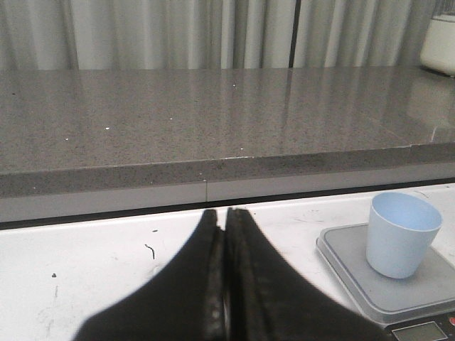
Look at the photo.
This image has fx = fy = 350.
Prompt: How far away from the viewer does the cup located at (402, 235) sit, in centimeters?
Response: The cup located at (402, 235) appears at a camera distance of 38 centimeters.

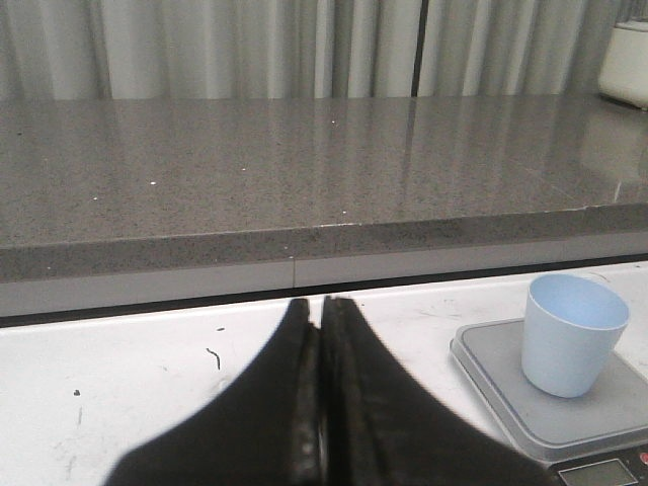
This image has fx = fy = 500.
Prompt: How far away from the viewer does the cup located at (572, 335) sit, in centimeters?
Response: The cup located at (572, 335) appears at a camera distance of 38 centimeters.

